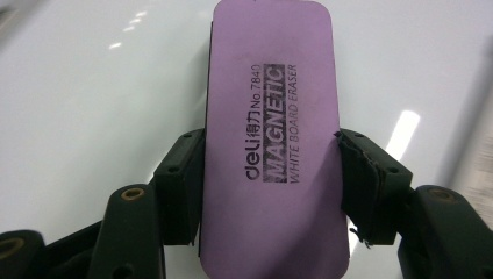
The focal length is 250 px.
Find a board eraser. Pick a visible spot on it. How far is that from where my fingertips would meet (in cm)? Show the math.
Where the fingertips would meet: at (269, 154), depth: about 11.2 cm
Board eraser: at (274, 228), depth: about 7.6 cm
Ahead = object depth - fingertip depth = 7.6 - 11.2 = -3.6 cm
Right of the fingertips: about -0.2 cm
Down from the fingertips: about 2.0 cm
Distance = sqrt(ahead^2 + right^2 + down^2) = sqrt((-3.6)^2 + (-0.2)^2 + 2.0^2) = 4.1 cm
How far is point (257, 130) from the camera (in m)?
0.082
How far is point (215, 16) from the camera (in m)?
0.092
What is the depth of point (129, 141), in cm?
12.4
